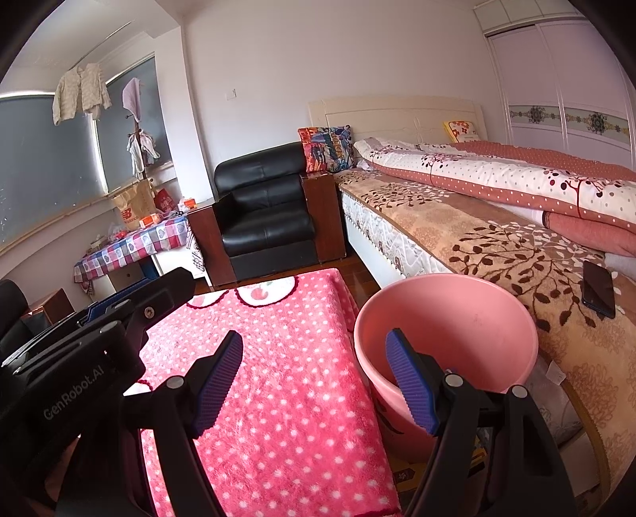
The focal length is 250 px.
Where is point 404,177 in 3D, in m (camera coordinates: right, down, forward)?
(0.413, -0.438, 1.046)

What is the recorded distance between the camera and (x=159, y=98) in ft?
4.657

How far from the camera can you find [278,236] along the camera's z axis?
55.73 inches

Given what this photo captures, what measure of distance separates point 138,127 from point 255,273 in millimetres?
1575

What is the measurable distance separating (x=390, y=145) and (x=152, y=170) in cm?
200.7

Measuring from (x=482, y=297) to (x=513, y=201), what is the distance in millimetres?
378

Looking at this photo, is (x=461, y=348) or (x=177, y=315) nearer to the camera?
(x=461, y=348)

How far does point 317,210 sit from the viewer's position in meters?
1.398

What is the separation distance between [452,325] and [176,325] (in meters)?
0.481

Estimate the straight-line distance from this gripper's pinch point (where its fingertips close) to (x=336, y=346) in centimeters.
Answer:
16.8

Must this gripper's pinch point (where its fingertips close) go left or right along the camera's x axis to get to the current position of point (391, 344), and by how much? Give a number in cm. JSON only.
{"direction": "right", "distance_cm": 3.5}

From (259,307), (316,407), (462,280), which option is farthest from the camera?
(259,307)

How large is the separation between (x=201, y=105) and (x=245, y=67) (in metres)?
0.500

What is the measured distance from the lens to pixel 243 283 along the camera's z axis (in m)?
1.533

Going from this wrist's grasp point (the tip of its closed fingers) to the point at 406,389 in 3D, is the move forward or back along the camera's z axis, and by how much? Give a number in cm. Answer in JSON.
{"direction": "back", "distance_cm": 4.3}

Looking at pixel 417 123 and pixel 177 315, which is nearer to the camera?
pixel 177 315

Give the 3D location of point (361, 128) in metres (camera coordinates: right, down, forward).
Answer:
(0.366, -1.141, 1.714)

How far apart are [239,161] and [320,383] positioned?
1900 millimetres

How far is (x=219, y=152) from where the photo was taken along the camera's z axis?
1797 millimetres

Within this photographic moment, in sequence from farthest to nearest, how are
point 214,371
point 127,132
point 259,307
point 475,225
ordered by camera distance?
point 127,132, point 475,225, point 259,307, point 214,371

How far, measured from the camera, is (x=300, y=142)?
173.3 centimetres

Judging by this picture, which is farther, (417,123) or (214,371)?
(417,123)

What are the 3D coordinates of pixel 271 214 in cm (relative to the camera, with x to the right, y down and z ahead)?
(-28.9, -35.7, 152.4)

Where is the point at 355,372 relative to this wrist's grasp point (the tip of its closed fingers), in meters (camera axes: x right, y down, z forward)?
(0.042, 0.076, 0.122)

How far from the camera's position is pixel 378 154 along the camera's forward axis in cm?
130.4

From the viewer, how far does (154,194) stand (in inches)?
69.75

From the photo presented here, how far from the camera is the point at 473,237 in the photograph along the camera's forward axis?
44.6 cm
